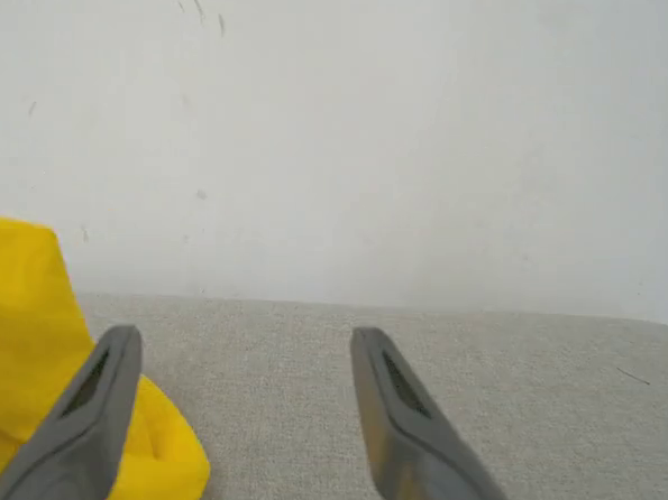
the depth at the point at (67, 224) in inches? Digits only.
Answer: 21.1
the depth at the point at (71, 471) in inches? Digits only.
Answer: 2.8
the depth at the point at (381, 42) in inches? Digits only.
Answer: 18.5
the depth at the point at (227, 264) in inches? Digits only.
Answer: 22.2
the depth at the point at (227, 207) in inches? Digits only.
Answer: 21.0
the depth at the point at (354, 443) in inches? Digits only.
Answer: 11.8
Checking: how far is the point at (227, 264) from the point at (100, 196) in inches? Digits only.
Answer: 5.7
